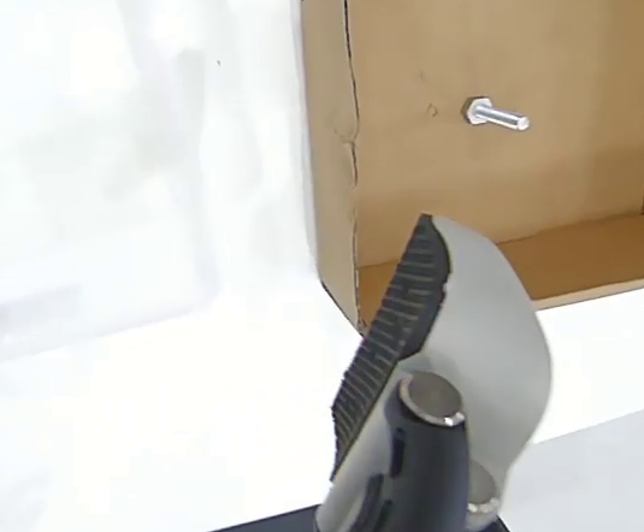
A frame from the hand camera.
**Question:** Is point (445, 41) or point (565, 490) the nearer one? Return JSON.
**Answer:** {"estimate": "point (445, 41)"}

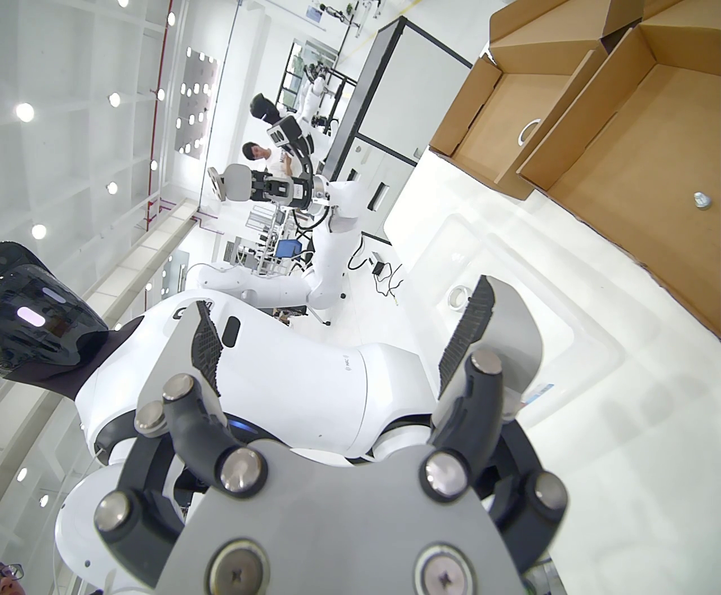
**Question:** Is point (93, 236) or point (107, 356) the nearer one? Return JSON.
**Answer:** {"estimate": "point (107, 356)"}

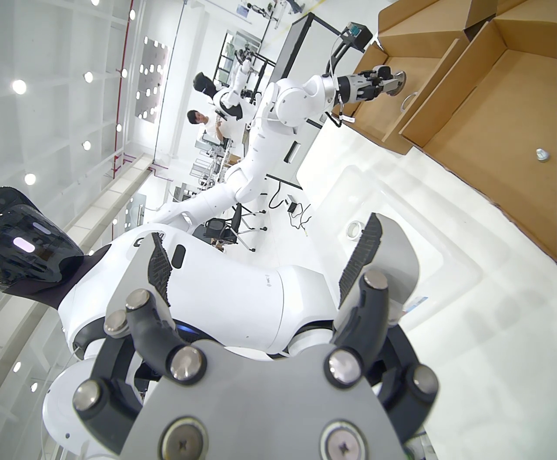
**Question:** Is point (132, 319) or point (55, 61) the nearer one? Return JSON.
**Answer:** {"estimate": "point (132, 319)"}

